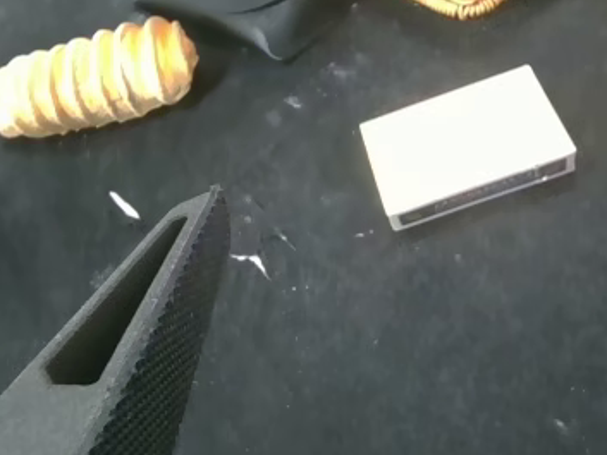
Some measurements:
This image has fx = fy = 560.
The span of the card box along its longest direction is 0.10m.
Checking the roll against the card box, the one with less depth is the card box.
